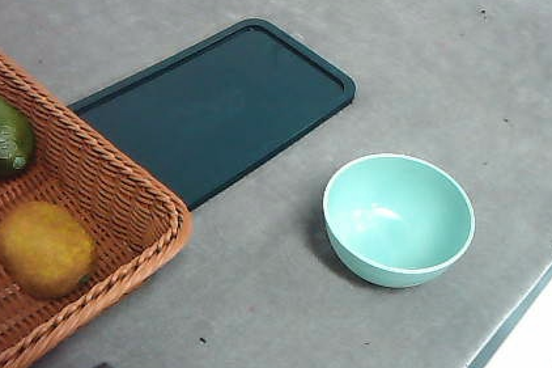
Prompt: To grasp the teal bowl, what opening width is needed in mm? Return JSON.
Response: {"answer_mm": 116}

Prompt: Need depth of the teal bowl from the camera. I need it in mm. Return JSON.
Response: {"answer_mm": 509}

